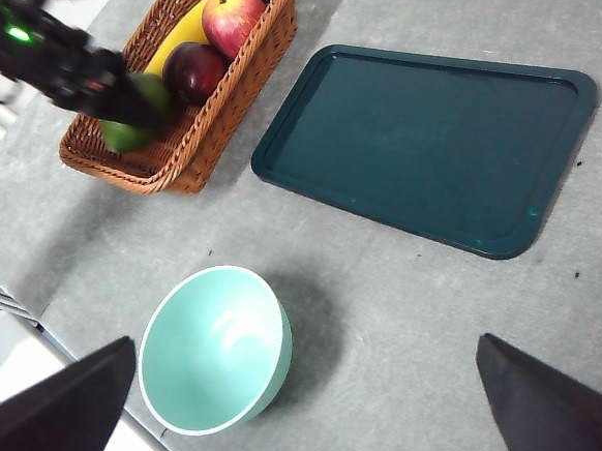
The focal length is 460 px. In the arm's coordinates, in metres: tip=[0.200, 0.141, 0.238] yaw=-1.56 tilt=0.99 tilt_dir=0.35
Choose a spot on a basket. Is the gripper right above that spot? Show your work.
Basket: at (188, 155)
Spot straight below the gripper: (461, 449)
Offset right in the picture ≈ -0.189 m
Offset up in the picture ≈ 0.245 m
Picture right, in the arm's axes = (cos(yaw), sin(yaw)) = (cos(-1.56), sin(-1.56)) = (0.011, -1.000)
Picture up, in the arm's axes = (-sin(yaw), cos(yaw)) = (1.000, 0.011)
Move = offset right · picture right + offset up · picture up = -0.189 · (0.011, -1.000) + 0.245 · (1.000, 0.011) = (0.243, 0.192) m
Target = tip + move = (0.200, 0.141) + (0.243, 0.192) = (0.443, 0.333) m
Length of the move = √(0.243² + 0.192²) = 0.310 m
Lined up (within 0.02 m)? 0.310 ≥ 0.02, so no
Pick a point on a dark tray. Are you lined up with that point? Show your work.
Dark tray: at (431, 146)
Spot straight below the gripper: (461, 449)
Offset right in the picture ≈ 0.015 m (measured parallel to the ground, though from here the point appears left of the landing spot)
Offset up in the picture ≈ 0.228 m
Picture right, in the arm's axes = (cos(yaw), sin(yaw)) = (cos(-1.56), sin(-1.56)) = (0.011, -1.000)
Picture up, in the arm's axes = (-sin(yaw), cos(yaw)) = (1.000, 0.011)
Move = offset right · picture right + offset up · picture up = 0.015 · (0.011, -1.000) + 0.228 · (1.000, 0.011) = (0.228, -0.012) m
Target = tip + move = (0.200, 0.141) + (0.228, -0.012) = (0.428, 0.129) m
Length of the move = √(0.228² + (-0.012)²) = 0.228 m
Lined up (within 0.02 m)? 0.228 ≥ 0.02, so no
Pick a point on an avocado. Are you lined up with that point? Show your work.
Avocado: at (121, 133)
Spot straight below the gripper: (461, 449)
Offset right in the picture ≈ -0.282 m
Offset up in the picture ≈ 0.303 m
Picture right, in the arm's axes = (cos(yaw), sin(yaw)) = (cos(-1.56), sin(-1.56)) = (0.011, -1.000)
Picture up, in the arm's axes = (-sin(yaw), cos(yaw)) = (1.000, 0.011)
Move = offset right · picture right + offset up · picture up = -0.282 · (0.011, -1.000) + 0.303 · (1.000, 0.011) = (0.300, 0.285) m
Target = tip + move = (0.200, 0.141) + (0.300, 0.285) = (0.500, 0.426) m
Length of the move = √(0.300² + 0.285²) = 0.414 m
Lined up (within 0.02 m)? 0.414 ≥ 0.02, so no
